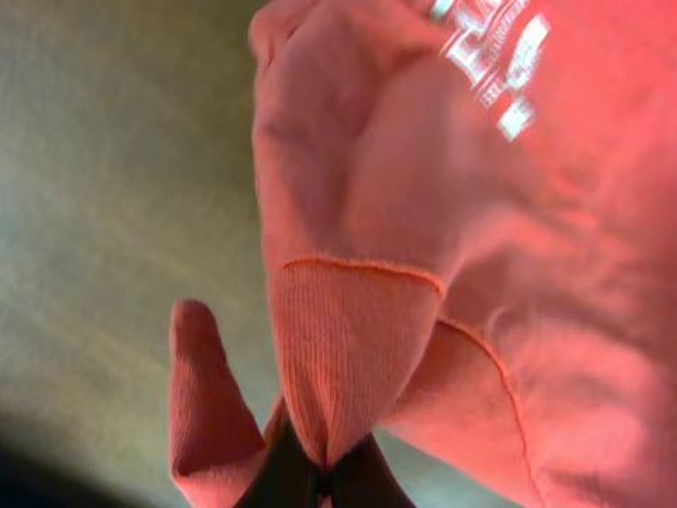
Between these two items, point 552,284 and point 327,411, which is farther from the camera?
point 552,284

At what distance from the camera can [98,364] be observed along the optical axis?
0.826 feet

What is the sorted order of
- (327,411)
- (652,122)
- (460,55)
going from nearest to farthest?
(327,411) → (460,55) → (652,122)

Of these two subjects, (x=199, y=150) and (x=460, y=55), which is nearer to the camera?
(x=460, y=55)

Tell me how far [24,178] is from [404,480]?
0.294 metres

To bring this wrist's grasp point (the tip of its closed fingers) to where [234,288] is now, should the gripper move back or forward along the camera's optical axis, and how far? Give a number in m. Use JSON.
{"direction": "forward", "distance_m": 0.170}

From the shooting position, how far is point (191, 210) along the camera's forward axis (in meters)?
0.254

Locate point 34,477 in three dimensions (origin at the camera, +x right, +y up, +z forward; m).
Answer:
(-0.171, -0.125, 0.251)

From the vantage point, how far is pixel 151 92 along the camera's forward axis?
9.51 inches

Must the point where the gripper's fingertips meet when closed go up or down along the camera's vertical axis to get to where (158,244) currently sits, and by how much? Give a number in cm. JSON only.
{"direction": "up", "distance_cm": 3.9}

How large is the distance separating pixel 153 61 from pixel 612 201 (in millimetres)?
258

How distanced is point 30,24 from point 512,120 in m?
0.247

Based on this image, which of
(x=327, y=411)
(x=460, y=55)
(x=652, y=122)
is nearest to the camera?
(x=327, y=411)

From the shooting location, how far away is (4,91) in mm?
225

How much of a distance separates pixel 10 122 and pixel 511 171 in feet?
0.843

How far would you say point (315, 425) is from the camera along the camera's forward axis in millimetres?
76

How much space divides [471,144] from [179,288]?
17.5cm

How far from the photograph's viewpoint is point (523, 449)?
23.7cm

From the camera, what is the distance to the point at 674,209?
0.248 meters

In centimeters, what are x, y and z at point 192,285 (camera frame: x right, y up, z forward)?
(-8.3, -1.8, 25.9)

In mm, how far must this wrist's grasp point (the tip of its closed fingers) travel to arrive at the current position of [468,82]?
188

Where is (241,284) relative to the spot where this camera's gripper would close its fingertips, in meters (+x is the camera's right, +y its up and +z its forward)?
(-0.054, 0.016, 0.171)

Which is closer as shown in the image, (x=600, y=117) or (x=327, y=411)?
(x=327, y=411)

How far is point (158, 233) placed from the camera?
0.251m

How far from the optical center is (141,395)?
260 millimetres

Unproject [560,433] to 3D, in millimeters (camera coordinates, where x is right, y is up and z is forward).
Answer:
(116, -94, 239)

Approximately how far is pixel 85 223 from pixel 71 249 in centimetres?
1.6
